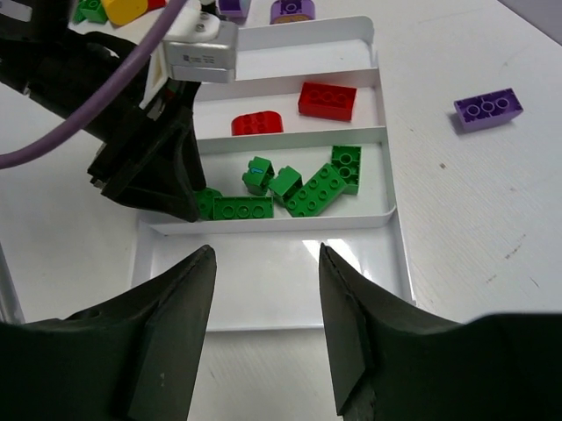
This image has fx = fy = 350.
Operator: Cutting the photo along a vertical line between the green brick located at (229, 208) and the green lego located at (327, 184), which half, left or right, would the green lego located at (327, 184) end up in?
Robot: Right.
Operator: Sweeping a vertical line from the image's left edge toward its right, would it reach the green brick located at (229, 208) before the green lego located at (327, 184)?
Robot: Yes.
